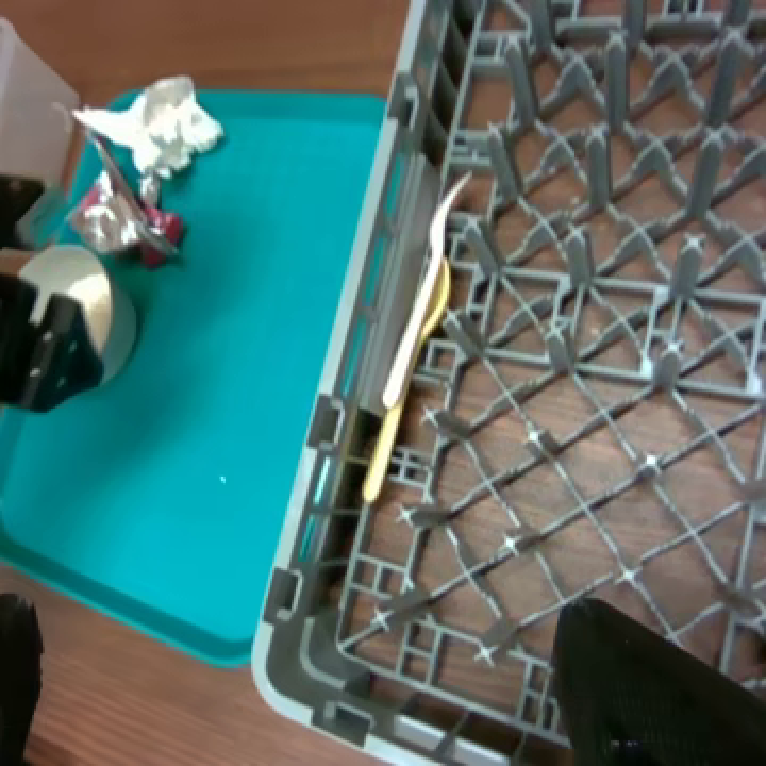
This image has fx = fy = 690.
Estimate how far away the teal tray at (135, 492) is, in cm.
53.4
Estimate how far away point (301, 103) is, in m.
0.524
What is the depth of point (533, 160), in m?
0.443
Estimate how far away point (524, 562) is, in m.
0.398
